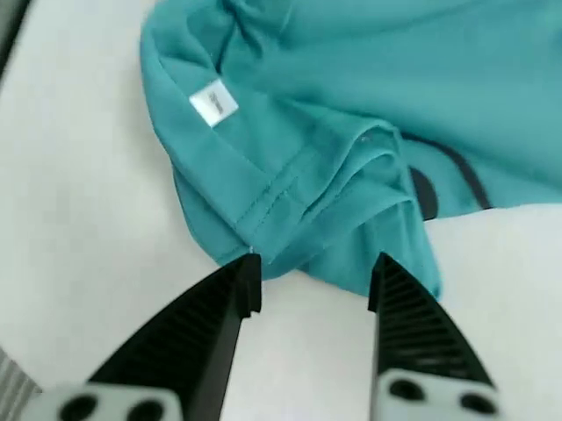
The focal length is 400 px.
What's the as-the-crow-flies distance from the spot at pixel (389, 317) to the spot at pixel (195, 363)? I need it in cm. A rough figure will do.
5cm
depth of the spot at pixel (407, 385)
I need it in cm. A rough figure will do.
8cm
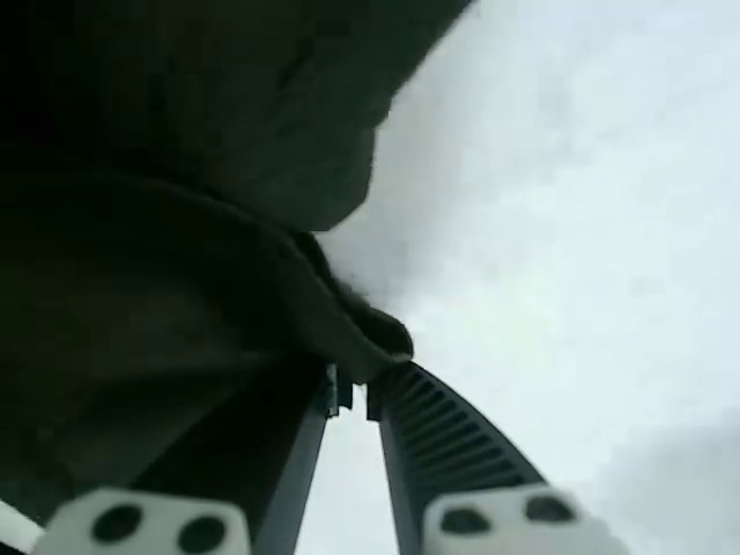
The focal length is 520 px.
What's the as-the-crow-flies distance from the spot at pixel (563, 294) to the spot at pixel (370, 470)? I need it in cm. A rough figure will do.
9cm
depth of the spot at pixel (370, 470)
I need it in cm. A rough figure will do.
17cm
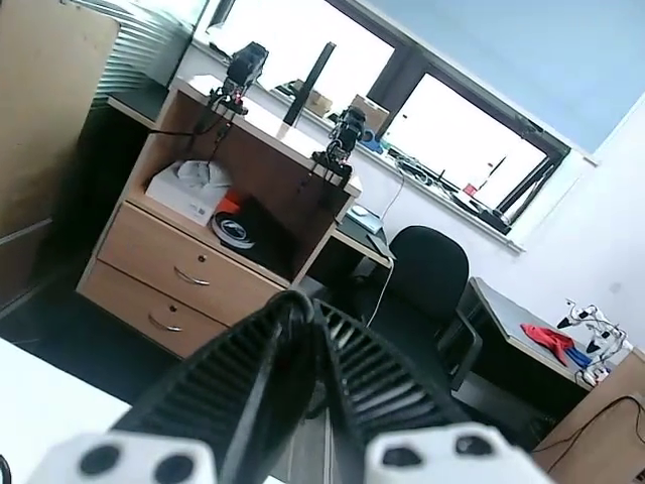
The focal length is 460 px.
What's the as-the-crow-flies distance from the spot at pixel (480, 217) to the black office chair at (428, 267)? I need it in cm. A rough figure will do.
48cm
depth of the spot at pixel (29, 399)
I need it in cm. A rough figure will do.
49cm
